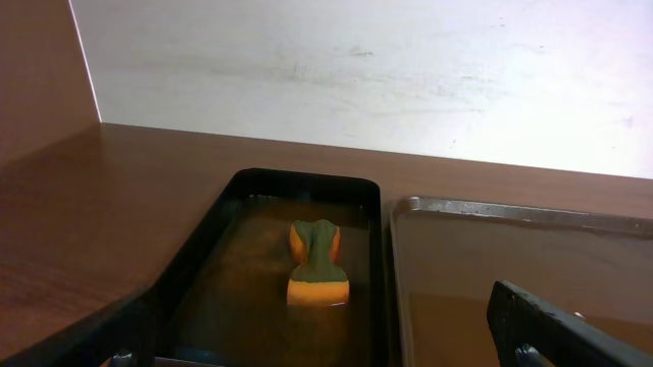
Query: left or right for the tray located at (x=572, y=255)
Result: right
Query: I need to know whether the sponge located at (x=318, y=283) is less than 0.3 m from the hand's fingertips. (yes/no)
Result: yes
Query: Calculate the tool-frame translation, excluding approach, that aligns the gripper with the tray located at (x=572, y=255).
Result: right by 11.1 in; down by 6.6 in
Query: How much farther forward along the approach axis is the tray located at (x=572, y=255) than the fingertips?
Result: approximately 9.2 in
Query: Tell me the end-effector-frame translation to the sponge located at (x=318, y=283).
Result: left by 0.3 in; down by 5.3 in; forward by 5.9 in
